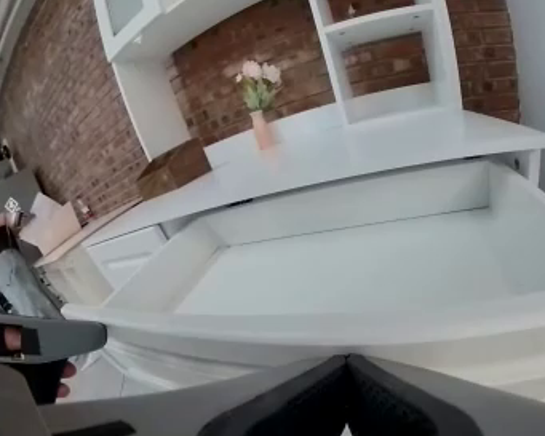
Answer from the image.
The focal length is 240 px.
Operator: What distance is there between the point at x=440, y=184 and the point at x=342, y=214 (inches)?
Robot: 6.4 in
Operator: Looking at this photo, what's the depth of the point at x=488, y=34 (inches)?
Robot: 19.2 in
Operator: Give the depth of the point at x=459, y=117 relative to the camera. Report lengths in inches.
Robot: 13.5 in
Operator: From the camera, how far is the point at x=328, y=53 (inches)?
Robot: 20.0 in
